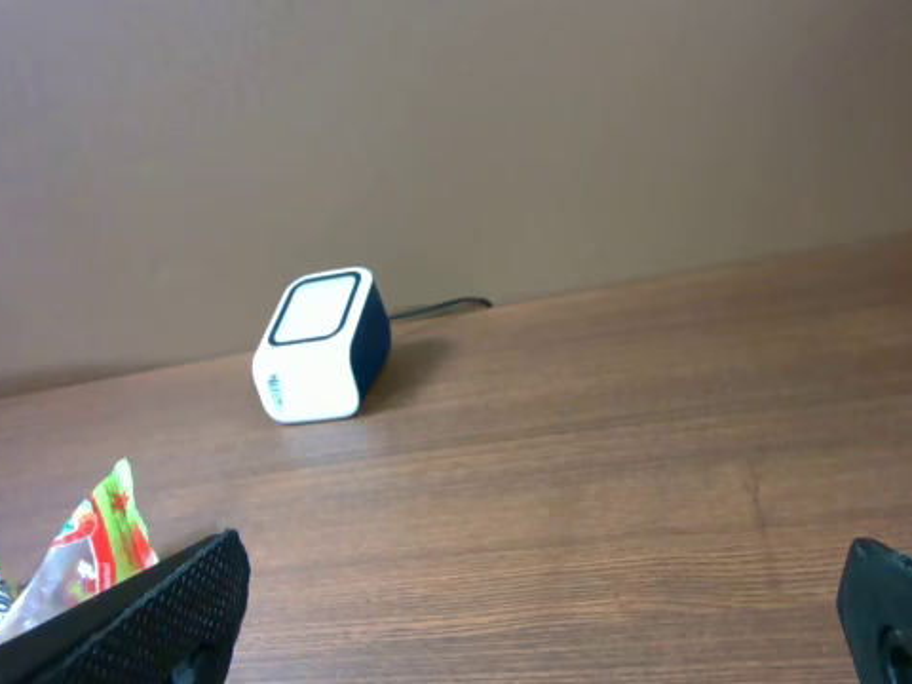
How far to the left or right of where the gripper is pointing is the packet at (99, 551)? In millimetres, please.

253 millimetres to the left

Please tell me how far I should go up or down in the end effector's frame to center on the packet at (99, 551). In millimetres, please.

182 millimetres down

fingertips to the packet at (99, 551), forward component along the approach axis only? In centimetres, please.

19.1 centimetres

